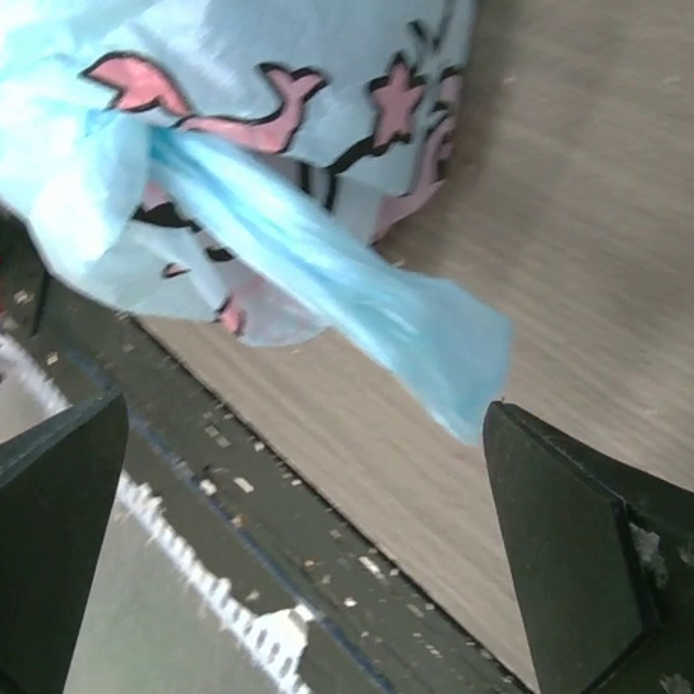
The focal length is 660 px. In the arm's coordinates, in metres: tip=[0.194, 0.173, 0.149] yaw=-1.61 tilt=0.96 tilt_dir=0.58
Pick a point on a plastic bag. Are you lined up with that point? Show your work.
Plastic bag: at (198, 116)
Where the gripper would land if lowered vertically: (408, 378)
Error right in the image ≈ -0.055 m
Error up in the image ≈ 0.074 m
Image right, in the arm's axes = (cos(yaw), sin(yaw)) = (cos(-1.61), sin(-1.61)) = (-0.039, -0.999)
Image up, in the arm's axes = (-sin(yaw), cos(yaw)) = (0.999, -0.039)
Move = error right · image right + error up · image up = -0.055 · (-0.039, -0.999) + 0.074 · (0.999, -0.039) = (0.076, 0.052) m
Goal = tip + move = (0.194, 0.173) + (0.076, 0.052) = (0.270, 0.225) m
Distance to move = √(0.076² + 0.052²) = 0.092 m
Lined up (within 0.02 m)? 0.092 ≥ 0.02, so no
